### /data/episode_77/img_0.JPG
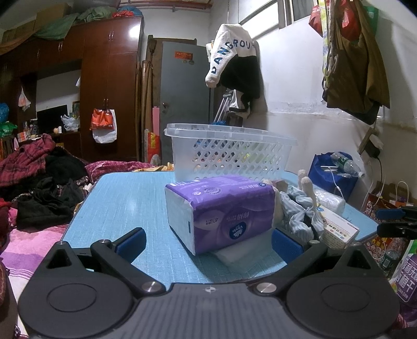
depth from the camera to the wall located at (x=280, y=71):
118 centimetres.
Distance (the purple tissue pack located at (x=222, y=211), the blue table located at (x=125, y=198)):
23 centimetres.
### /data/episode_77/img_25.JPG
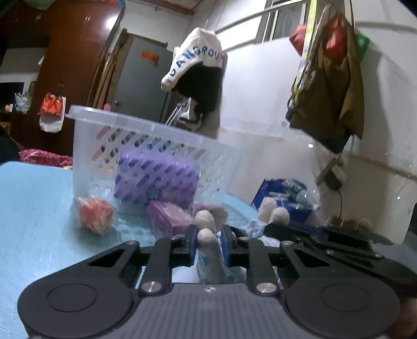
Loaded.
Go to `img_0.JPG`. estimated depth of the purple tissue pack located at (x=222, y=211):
21 centimetres.
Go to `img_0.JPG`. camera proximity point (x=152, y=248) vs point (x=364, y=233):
Point (x=152, y=248).
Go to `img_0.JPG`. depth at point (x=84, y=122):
209 centimetres.
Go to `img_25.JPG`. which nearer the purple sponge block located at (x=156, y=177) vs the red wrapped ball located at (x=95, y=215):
The red wrapped ball.
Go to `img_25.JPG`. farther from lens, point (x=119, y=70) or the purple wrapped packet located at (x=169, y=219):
Point (x=119, y=70).
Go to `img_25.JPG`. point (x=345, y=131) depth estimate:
52 centimetres.
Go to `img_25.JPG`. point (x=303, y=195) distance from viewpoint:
73 centimetres.
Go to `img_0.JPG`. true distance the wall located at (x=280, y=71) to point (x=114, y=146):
213 centimetres.
